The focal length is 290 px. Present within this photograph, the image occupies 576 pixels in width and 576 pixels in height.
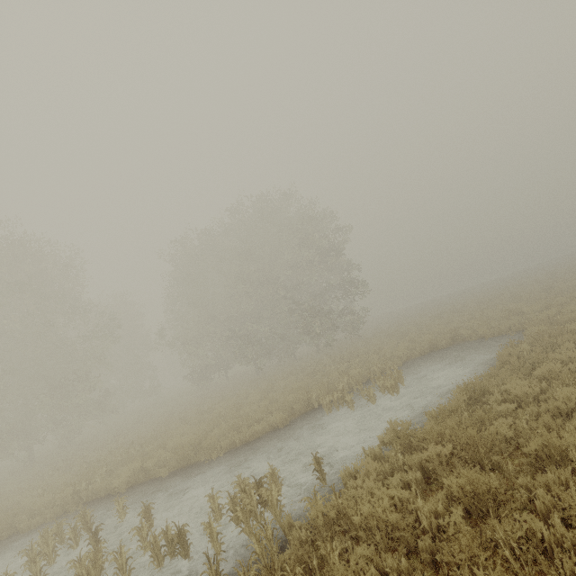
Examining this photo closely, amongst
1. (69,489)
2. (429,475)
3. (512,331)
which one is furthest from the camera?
(512,331)

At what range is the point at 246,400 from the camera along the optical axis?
61.3ft

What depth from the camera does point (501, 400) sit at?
741 cm

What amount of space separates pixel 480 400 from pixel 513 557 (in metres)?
5.41

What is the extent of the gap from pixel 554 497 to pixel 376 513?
2.59m

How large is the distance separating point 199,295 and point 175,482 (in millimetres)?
20579

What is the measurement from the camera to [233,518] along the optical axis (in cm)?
631

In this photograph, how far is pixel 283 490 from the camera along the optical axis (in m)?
7.38

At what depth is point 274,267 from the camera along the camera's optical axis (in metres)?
29.2

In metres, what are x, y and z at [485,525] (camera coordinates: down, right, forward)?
(3.33, 2.78, 4.05)

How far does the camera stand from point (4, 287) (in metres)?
19.6

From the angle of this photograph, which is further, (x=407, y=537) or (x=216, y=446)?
(x=216, y=446)

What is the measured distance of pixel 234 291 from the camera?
27266mm

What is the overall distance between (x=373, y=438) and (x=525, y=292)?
71.4 feet

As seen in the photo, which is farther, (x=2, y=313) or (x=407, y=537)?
(x=2, y=313)

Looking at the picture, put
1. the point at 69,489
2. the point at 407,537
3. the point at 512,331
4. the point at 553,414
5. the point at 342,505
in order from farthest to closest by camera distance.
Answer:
the point at 512,331
the point at 69,489
the point at 553,414
the point at 342,505
the point at 407,537

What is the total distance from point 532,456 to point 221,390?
25.6 meters

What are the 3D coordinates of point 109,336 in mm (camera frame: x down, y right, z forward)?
(3971, -14732, 23750)

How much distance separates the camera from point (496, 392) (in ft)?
24.8

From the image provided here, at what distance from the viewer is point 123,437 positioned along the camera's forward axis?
18.6m

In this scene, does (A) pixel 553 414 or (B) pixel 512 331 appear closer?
(A) pixel 553 414

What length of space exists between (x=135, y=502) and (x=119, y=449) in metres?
6.98

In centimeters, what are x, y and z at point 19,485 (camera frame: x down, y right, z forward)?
(1070, -1455, 1559)
